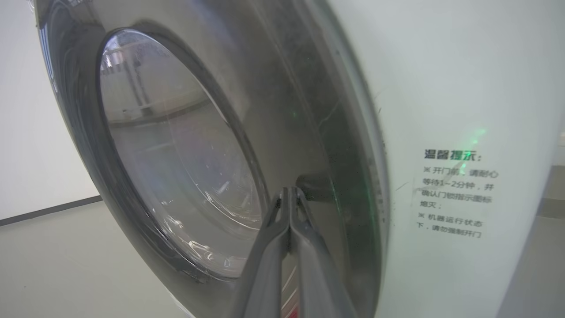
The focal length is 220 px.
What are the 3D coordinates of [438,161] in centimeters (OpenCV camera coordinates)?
(6.4, 0.1, 8.8)

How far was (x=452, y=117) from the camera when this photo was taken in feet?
0.264

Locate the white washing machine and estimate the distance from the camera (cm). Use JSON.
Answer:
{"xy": [441, 88], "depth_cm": 8.0}

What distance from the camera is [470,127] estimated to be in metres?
0.078

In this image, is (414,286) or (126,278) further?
(126,278)

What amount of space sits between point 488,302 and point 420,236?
0.046m

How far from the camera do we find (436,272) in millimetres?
106

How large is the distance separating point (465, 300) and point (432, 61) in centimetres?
11.6

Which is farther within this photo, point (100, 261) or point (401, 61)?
point (100, 261)

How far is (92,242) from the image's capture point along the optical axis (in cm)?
89.4

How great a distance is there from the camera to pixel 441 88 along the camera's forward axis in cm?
8.0

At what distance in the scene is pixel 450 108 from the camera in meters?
0.080

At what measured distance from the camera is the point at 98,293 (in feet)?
2.123

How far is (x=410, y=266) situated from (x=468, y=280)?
0.025 m

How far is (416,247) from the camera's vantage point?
10.7cm

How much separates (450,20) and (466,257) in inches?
3.94

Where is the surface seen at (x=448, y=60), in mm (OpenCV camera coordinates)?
(60, -36, 76)
